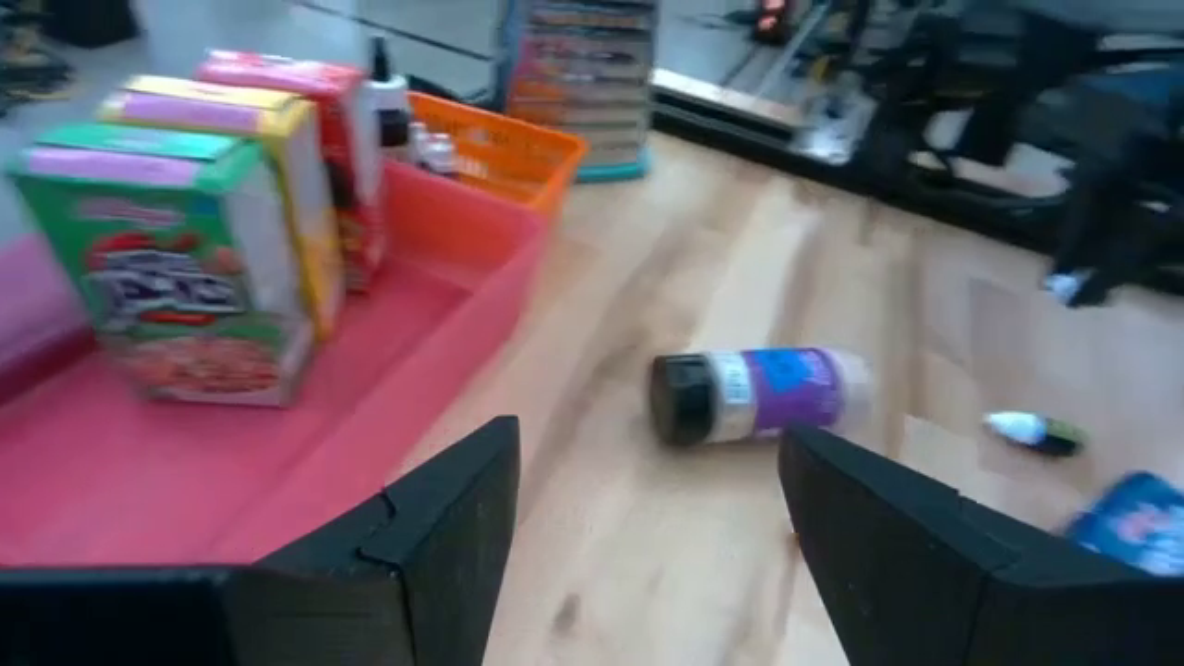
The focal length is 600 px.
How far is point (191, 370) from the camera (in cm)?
27.2
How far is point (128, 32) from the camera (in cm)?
253.0
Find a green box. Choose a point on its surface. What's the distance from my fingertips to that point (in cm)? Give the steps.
Where the fingertips would meet: at (652, 443), depth ≈ 11.0 cm
Green box: at (154, 202), depth ≈ 21.6 cm
Ahead = object depth - fingertip depth = 21.6 - 11.0 = 10.6 cm
Right of the fingertips ≈ -17.2 cm
Down from the fingertips ≈ -6.9 cm
Straight-line distance = sqrt(ahead^2 + right^2 + down^2) = sqrt(10.6^2 + (-17.2)^2 + (-6.9)^2) = 21.3 cm
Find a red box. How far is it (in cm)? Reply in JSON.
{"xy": [330, 84], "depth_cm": 29.0}
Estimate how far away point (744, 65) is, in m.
3.357
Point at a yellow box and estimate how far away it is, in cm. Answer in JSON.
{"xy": [269, 117], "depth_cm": 25.1}
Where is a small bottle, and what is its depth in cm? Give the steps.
Location: (729, 396)
Edges: (649, 402), (871, 386)
Apparent size = sqrt((871 - 649)^2 + (402 - 386)^2) = 223 px
Actual size ≈ 11.5 cm
Depth = focal length * actual size / apparent size = 600 * 11.5 / 223 = 30.9 cm
